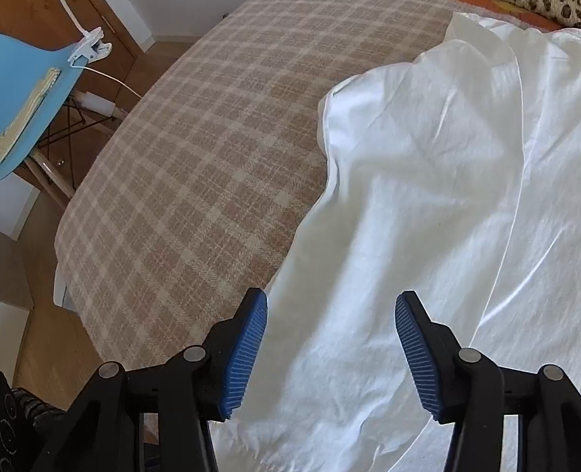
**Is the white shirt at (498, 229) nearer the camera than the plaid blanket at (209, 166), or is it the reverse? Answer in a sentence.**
Between the white shirt at (498, 229) and the plaid blanket at (209, 166), the one more in the foreground is the white shirt.

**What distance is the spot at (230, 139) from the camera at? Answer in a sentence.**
The spot at (230, 139) has a depth from the camera of 25.1 cm.

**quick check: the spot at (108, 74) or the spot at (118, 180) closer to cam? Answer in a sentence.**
Between the spot at (108, 74) and the spot at (118, 180), the one more in the foreground is the spot at (118, 180).

